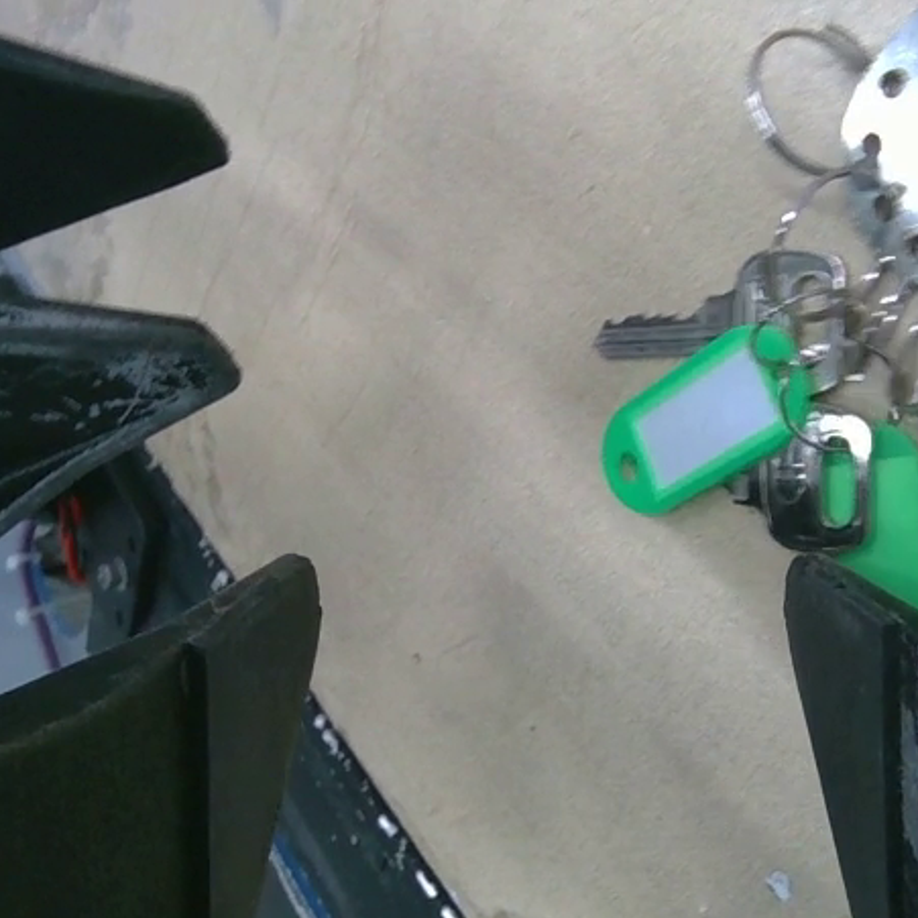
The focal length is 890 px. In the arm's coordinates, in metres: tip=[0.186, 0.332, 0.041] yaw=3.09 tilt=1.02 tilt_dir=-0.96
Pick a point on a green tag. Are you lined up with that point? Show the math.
Green tag: at (699, 428)
Spot straight below the gripper: (668, 543)
Offset right in the image ≈ 0.011 m
Offset up in the image ≈ 0.023 m
Image right, in the arm's axes = (cos(yaw), sin(yaw)) = (cos(3.09), sin(3.09)) = (-0.999, 0.052)
Image up, in the arm's axes = (-sin(yaw), cos(yaw)) = (-0.052, -0.999)
Move = offset right * image right + offset up * image up = 0.011 * (-0.999, 0.052) + 0.023 * (-0.052, -0.999) = (-0.012, -0.022) m
New position = tip + move = (0.186, 0.332) + (-0.012, -0.022) = (0.174, 0.310) m
Length of the move = sqrt((-0.012)^2 + (-0.022)^2) = 0.025 m
Lined up (within 0.02 m)? 0.025 >= 0.02, so no
